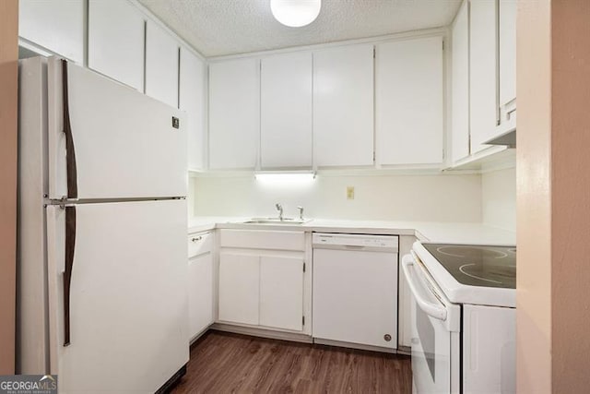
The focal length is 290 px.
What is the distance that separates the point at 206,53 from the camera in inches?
97.9

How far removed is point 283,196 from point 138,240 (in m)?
1.47

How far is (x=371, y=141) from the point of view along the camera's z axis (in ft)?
7.34

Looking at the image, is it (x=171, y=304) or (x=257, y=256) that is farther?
(x=257, y=256)

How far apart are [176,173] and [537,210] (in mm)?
1516

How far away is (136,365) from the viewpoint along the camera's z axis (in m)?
1.31

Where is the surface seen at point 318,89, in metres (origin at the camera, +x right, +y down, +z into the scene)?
(0.19, -0.86, 2.32)

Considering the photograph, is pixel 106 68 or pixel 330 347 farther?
pixel 330 347

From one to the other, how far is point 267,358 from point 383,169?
1572 millimetres

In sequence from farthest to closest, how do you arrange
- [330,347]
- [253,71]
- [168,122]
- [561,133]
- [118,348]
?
[253,71] > [330,347] > [168,122] > [118,348] > [561,133]

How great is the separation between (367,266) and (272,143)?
1.23 metres

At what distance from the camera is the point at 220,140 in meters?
2.54

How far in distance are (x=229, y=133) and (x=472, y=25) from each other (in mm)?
1843

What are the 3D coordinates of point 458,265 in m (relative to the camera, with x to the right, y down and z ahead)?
(0.55, 0.23, 0.99)

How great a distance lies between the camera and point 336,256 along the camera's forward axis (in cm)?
201

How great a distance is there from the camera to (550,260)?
1.66 ft

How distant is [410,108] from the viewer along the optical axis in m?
2.16

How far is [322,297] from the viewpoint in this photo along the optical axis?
2023 mm

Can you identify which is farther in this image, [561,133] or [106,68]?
[106,68]

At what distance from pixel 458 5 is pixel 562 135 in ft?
6.13

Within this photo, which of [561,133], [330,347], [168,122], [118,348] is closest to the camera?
[561,133]

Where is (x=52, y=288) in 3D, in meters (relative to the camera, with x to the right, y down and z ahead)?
(-0.84, 0.31, 1.00)

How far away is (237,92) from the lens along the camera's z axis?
250 cm
